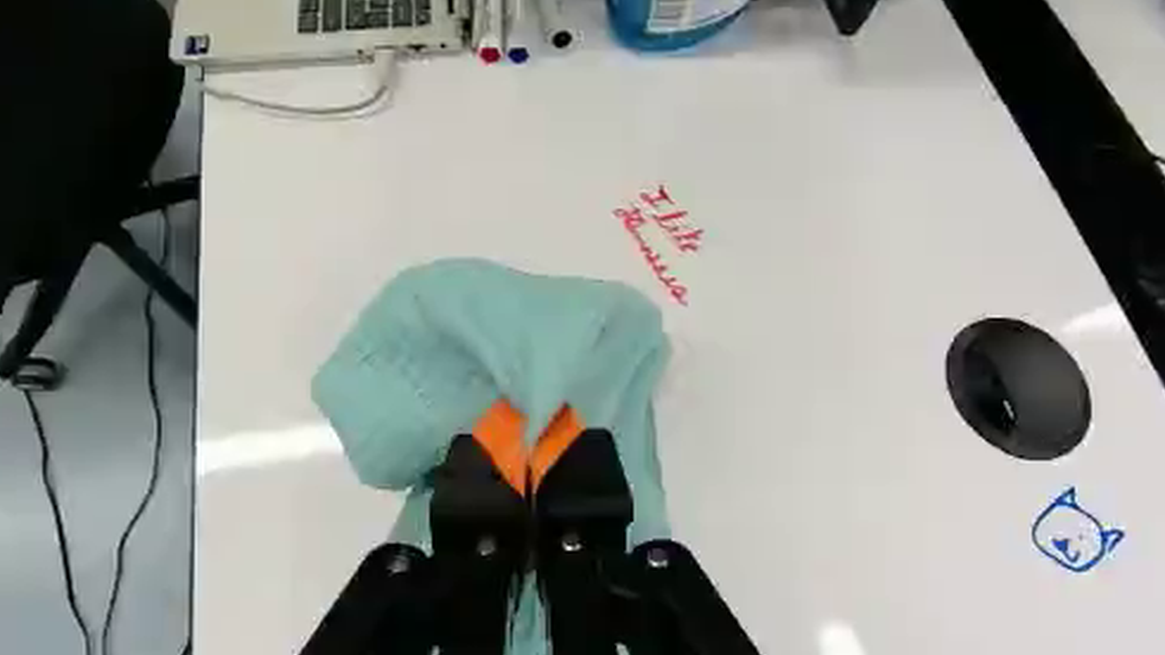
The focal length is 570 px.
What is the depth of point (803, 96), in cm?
43.4
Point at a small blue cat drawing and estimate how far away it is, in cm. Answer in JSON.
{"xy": [1078, 535], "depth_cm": 32.0}
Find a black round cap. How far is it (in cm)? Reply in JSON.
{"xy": [1021, 392], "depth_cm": 35.0}
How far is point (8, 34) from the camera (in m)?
0.76
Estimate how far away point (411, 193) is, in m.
0.40
